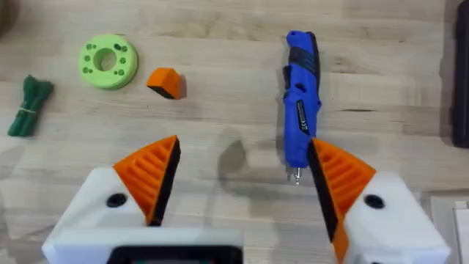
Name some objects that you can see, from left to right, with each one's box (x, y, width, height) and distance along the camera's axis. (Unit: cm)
- green cable bundle: [8, 76, 45, 61]; 42.2 cm
- green plastic ring: [78, 34, 60, 55]; 41.7 cm
- orange plastic fingertip: [147, 67, 35, 32]; 37.1 cm
- blue electric screwdriver: [283, 31, 38, 154]; 37.9 cm

